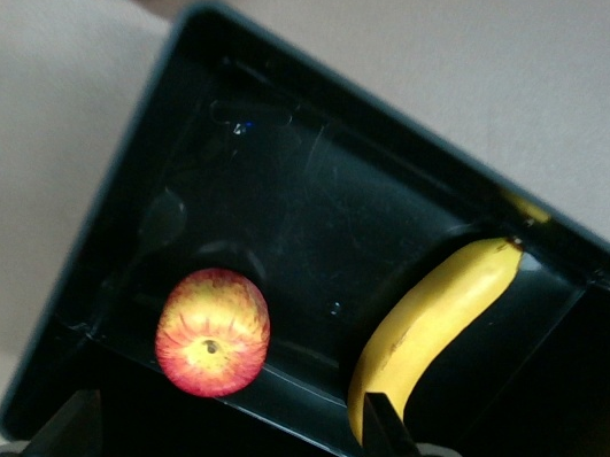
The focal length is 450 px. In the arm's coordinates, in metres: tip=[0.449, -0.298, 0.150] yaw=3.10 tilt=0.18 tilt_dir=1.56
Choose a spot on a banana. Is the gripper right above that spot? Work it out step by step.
Banana: pixel (461, 288)
Spot straight below the gripper: (240, 313)
Offset right in the picture ≈ 0.139 m
Offset up in the picture ≈ 0.002 m
Picture right, in the arm's axes = (cos(yaw), sin(yaw)) = (cos(3.10), sin(3.10)) = (-0.999, 0.042)
Picture up, in the arm's axes = (-sin(yaw), cos(yaw)) = (-0.042, -0.999)
Move = offset right × picture right + offset up × picture up = 0.139 × (-0.999, 0.042) + 0.002 × (-0.042, -0.999) = (-0.139, 0.004) m
Target = tip + move = (0.449, -0.298) + (-0.139, 0.004) = (0.310, -0.294) m
Length of the move = √((-0.139)² + 0.004²) = 0.139 m
Lined up (within 0.02 m)? 0.139 ≥ 0.02, so no
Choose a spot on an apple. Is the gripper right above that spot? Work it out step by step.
Apple: pixel (211, 341)
Spot straight below the gripper: (240, 313)
Offset right in the picture ≈ -0.016 m
Offset up in the picture ≈ -0.016 m
Picture right, in the arm's axes = (cos(yaw), sin(yaw)) = (cos(3.10), sin(3.10)) = (-0.999, 0.042)
Picture up, in the arm's axes = (-sin(yaw), cos(yaw)) = (-0.042, -0.999)
Move = offset right × picture right + offset up × picture up = -0.016 × (-0.999, 0.042) + (-0.016) × (-0.042, -0.999) = (0.017, 0.015) m
Target = tip + move = (0.449, -0.298) + (0.017, 0.015) = (0.466, -0.283) m
Length of the move = √(0.017² + 0.015²) = 0.023 m
Lined up (within 0.02 m)? 0.023 ≥ 0.02, so no
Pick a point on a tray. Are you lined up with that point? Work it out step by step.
Tray: pixel (260, 168)
Spot straight below the gripper: (240, 313)
Offset right in the picture ≈ 0.014 m
Offset up in the picture ≈ 0.077 m
Picture right, in the arm's axes = (cos(yaw), sin(yaw)) = (cos(3.10), sin(3.10)) = (-0.999, 0.042)
Picture up, in the arm's axes = (-sin(yaw), cos(yaw)) = (-0.042, -0.999)
Move = offset right × picture right + offset up × picture up = 0.014 × (-0.999, 0.042) + 0.077 × (-0.042, -0.999) = (-0.017, -0.076) m
Target = tip + move = (0.449, -0.298) + (-0.017, -0.076) = (0.432, -0.374) m
Length of the move = √((-0.017)² + (-0.076)²) = 0.078 m
Lined up (within 0.02 m)? 0.078 ≥ 0.02, so no
